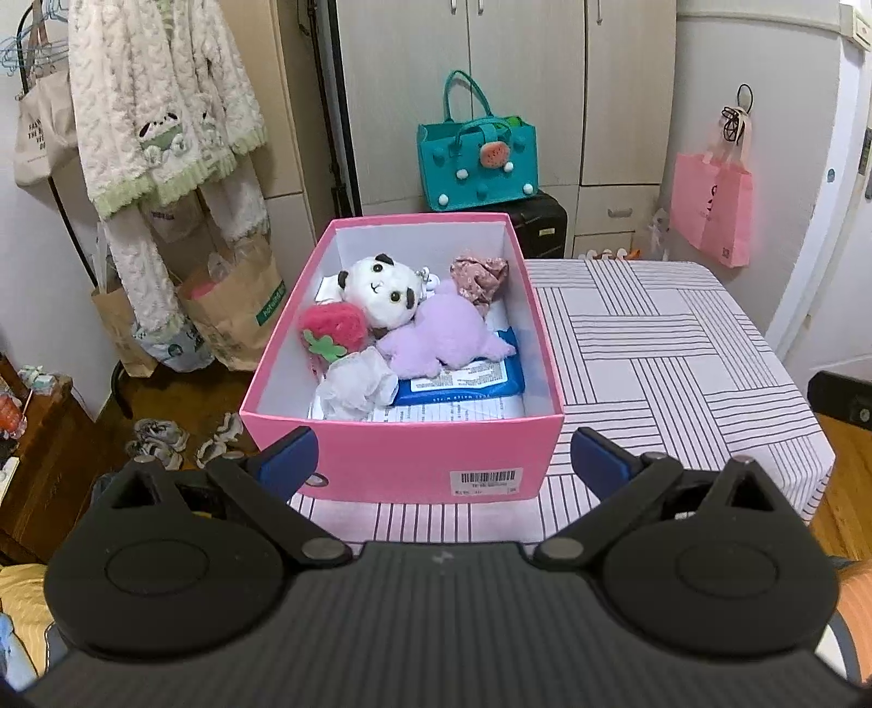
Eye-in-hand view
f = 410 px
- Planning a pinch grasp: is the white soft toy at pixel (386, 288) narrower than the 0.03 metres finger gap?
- no
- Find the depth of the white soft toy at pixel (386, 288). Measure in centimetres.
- 35.9 centimetres
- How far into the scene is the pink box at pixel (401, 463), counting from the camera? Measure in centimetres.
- 25.3 centimetres
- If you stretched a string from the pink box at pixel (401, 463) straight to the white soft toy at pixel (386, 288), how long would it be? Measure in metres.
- 0.165 metres
